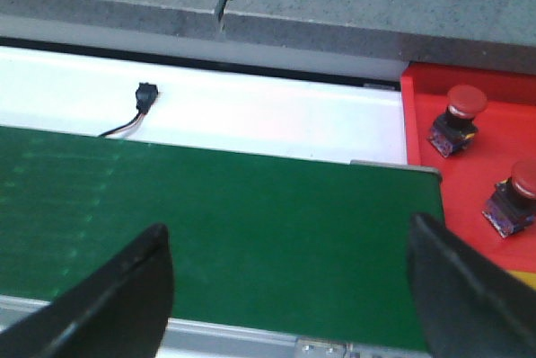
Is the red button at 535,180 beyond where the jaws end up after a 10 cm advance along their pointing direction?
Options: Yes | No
Yes
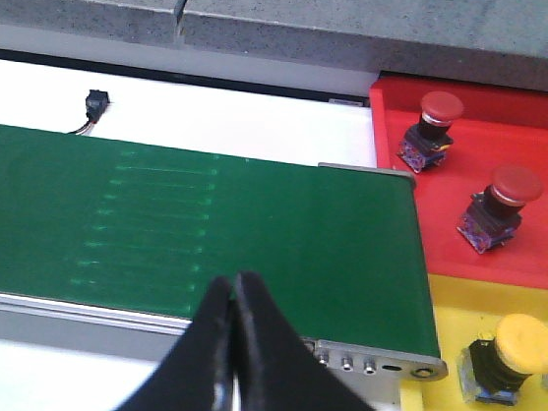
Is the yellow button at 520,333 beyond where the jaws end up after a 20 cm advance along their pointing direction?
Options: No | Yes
No
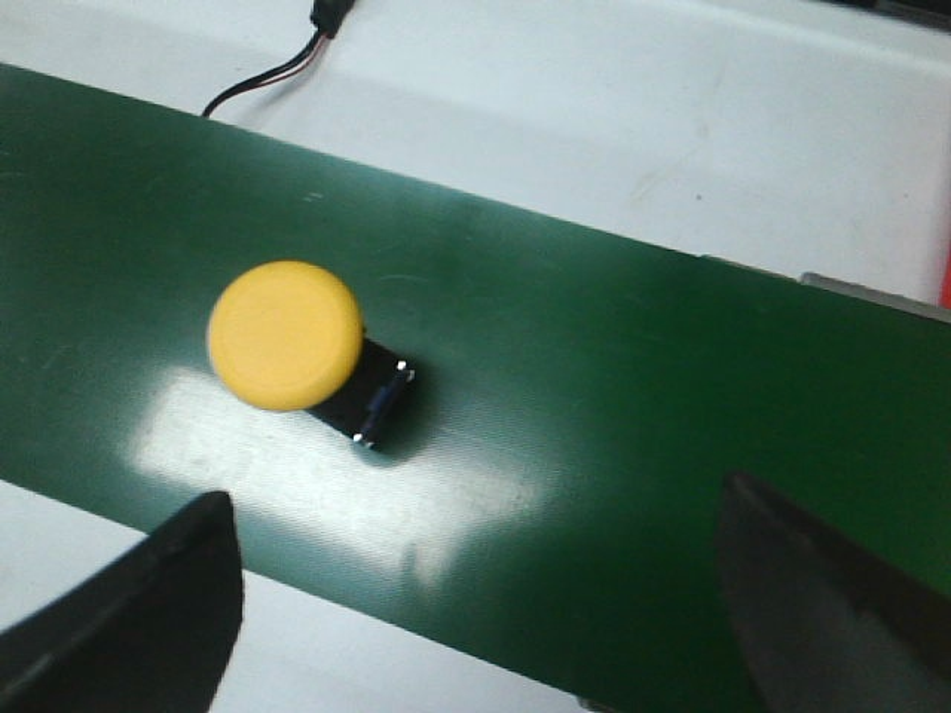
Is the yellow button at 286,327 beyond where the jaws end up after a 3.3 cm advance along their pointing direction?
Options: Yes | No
Yes
